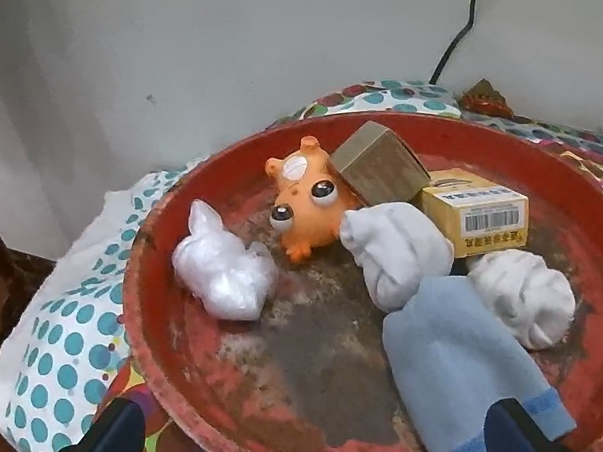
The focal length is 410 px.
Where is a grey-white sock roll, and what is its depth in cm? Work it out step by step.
Position in the image: (397, 251)
Edge pixels: (359, 266), (435, 226)
Apparent span = sqrt((435 - 359)**2 + (266 - 226)**2) = 86 px
True span ~ 4.5 cm
Distance from the camera = focal length * true span / apparent span = 410 * 4.5 / 86 = 21.5 cm
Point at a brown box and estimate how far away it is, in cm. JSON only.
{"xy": [380, 161], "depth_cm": 23.3}
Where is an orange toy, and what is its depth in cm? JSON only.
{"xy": [307, 215], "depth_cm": 24.6}
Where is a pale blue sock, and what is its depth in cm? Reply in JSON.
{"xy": [463, 365], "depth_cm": 16.2}
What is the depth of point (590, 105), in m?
0.39
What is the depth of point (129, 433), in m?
0.10
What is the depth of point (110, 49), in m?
0.55
